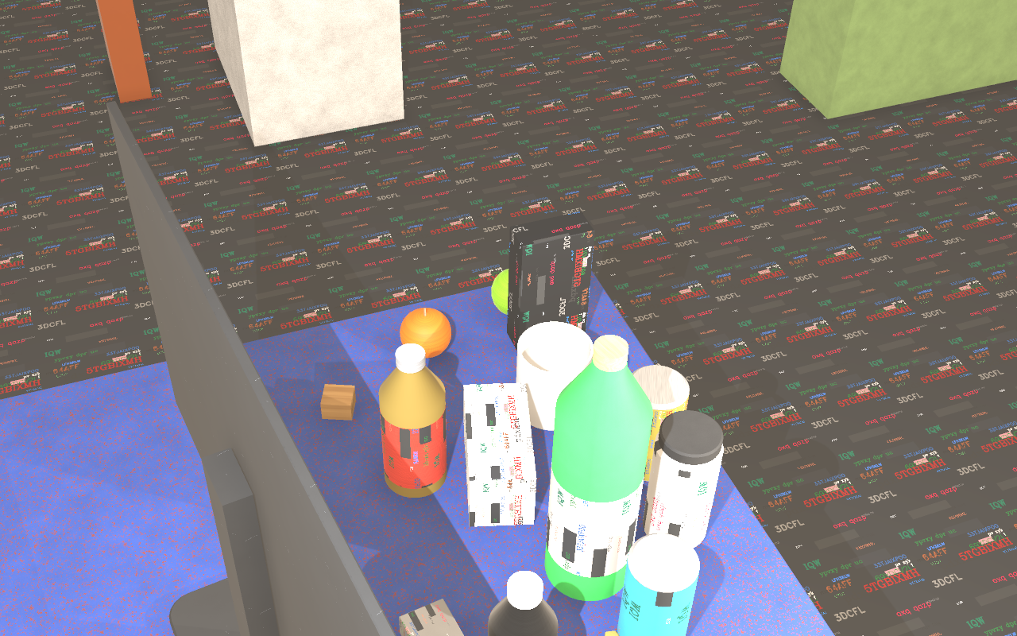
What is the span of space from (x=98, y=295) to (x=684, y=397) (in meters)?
2.056

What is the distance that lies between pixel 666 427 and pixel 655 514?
106 millimetres

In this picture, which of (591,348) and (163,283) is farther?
(591,348)

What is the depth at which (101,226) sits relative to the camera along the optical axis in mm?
3139

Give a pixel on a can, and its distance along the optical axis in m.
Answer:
[658,587], 1.088 m

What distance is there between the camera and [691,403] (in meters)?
2.718

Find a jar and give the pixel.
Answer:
(683, 476)

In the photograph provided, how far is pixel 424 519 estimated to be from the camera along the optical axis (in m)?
1.289

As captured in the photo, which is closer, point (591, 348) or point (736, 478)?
point (591, 348)

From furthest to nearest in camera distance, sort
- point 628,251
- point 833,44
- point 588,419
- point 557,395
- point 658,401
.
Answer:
point 833,44 → point 628,251 → point 557,395 → point 658,401 → point 588,419

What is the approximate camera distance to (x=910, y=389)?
2.765m

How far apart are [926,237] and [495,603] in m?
2.318

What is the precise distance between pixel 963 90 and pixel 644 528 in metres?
2.902

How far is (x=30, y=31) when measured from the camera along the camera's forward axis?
3.872 metres

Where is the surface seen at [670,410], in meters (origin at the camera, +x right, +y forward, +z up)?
(0.168, 1.256, -0.096)

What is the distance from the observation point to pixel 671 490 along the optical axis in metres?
1.200

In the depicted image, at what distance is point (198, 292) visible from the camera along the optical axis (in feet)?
2.943

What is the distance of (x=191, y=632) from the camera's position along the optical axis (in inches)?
46.03

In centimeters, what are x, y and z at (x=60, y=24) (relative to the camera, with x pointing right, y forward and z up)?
(-144.4, 391.0, 94.7)
